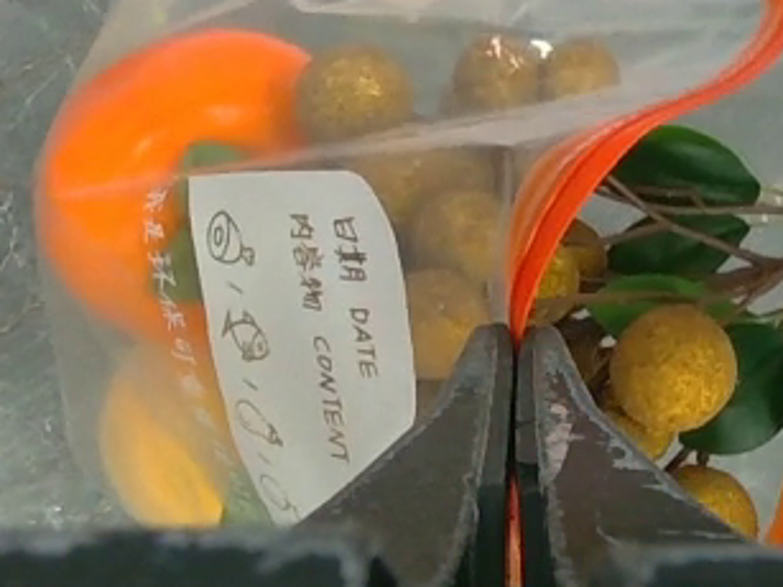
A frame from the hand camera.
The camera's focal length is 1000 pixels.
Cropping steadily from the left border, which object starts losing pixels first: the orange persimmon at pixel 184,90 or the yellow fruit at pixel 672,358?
the orange persimmon

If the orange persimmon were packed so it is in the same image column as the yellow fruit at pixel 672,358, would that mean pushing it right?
yes

